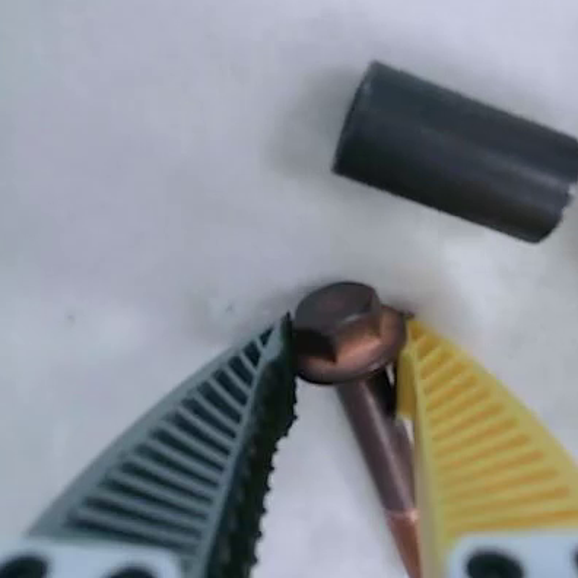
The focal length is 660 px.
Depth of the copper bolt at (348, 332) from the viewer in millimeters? approx. 111 mm
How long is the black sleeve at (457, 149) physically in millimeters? approx. 35 mm
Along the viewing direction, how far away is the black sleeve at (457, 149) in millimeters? approx. 97 mm
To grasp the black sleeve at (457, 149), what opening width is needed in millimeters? approx. 18 mm
